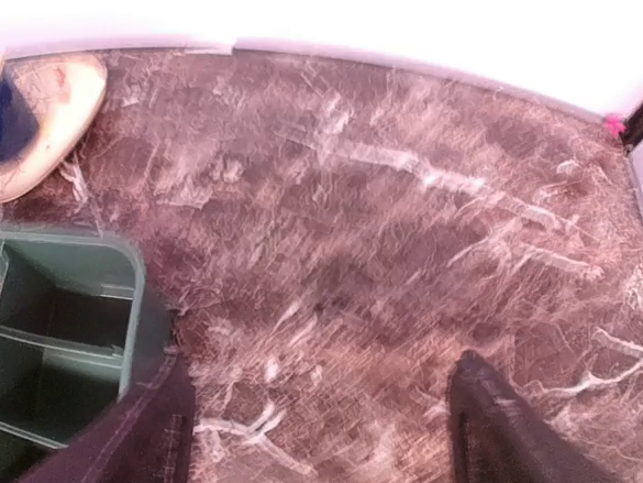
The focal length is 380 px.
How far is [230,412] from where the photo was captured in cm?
23.3

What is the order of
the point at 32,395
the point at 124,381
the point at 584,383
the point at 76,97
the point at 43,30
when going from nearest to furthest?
the point at 124,381, the point at 32,395, the point at 584,383, the point at 76,97, the point at 43,30

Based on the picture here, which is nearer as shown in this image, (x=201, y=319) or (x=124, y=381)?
(x=124, y=381)

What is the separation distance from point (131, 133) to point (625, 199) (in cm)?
55.2

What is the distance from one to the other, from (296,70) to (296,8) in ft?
0.237

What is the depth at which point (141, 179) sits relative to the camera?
0.305m

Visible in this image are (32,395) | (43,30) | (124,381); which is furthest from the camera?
(43,30)

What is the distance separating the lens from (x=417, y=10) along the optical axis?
33.7cm

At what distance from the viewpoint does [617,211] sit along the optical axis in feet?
1.104

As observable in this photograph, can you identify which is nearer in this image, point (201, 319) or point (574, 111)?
point (201, 319)

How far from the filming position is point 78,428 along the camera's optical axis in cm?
21.3

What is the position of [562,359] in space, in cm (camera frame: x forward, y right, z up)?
(26.4, 20.4, -9.9)

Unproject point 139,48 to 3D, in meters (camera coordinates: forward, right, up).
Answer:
(0.385, -0.224, 0.237)

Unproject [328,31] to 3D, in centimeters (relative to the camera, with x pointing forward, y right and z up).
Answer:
(37.7, 0.8, 23.5)

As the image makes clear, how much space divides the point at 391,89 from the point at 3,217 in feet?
1.383

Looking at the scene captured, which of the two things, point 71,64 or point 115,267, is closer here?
point 115,267

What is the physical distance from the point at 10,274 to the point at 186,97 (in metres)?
0.243

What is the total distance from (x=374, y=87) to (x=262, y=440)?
0.344 metres

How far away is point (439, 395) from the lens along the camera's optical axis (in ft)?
0.813

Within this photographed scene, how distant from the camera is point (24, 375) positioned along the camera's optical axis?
205 mm

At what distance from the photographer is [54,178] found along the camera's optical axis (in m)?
0.299

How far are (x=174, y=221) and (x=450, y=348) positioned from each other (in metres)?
0.238

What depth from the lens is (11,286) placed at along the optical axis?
194mm
